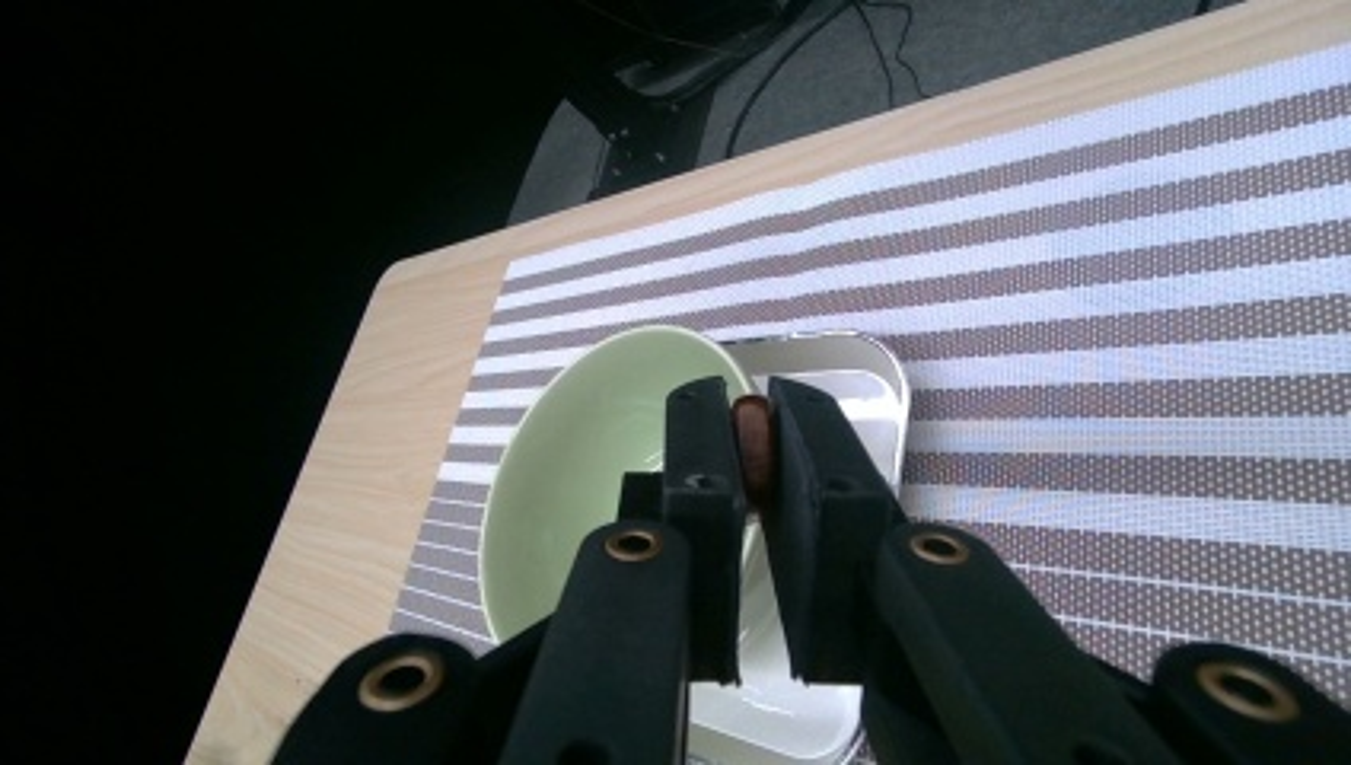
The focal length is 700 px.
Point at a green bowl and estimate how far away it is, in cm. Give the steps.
Location: (594, 425)
Opposite edges: (481, 575), (696, 335)
Span in pixels = √((696 − 481)² + (575 − 335)²) = 322 px
True span ≈ 11.4 cm
Depth = focal length × true span ÷ span in pixels = 700 × 11.4 ÷ 322 = 24.8 cm
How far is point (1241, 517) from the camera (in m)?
0.175
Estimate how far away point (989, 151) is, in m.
0.264
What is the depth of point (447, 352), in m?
0.475
